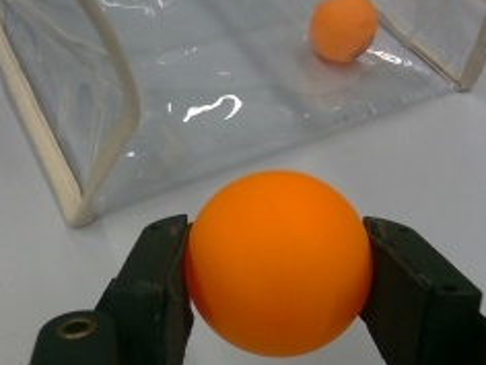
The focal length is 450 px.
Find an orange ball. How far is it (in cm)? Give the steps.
Position in the image: (342, 25)
Edge pixels: (314, 42), (375, 12)
Size in the image = √((375 − 314)² + (42 − 12)²) = 68 px
True size ≈ 3.8 cm
Depth = focal length × true size ÷ size in the image = 450 × 3.8 ÷ 68 = 25.1 cm
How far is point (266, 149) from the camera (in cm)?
23.7
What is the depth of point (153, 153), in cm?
23.2
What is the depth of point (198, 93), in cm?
25.9
